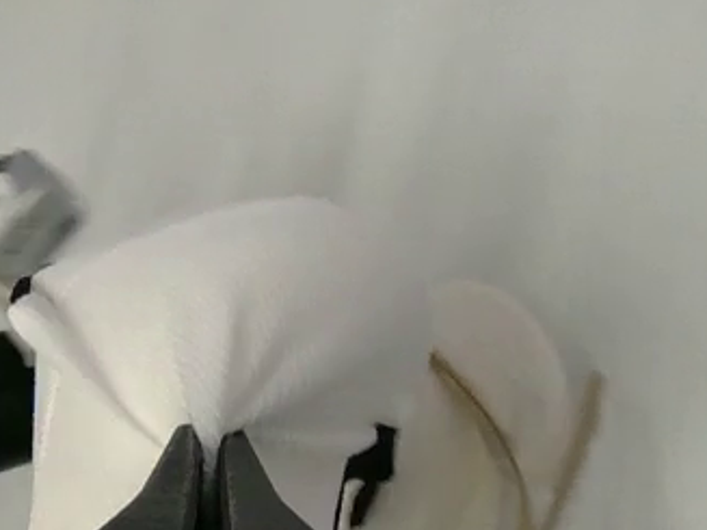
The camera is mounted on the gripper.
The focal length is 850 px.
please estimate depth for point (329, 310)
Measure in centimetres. About 16.2 cm
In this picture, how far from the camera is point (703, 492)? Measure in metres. About 0.409 m
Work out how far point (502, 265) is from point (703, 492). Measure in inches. About 5.8 in
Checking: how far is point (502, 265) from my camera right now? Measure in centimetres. About 47.5 cm
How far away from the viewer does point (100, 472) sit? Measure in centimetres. About 15.8 cm
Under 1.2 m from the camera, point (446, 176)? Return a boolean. True
